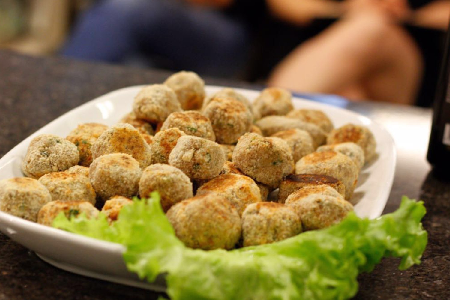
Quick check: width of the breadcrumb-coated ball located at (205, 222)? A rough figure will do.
4 cm.

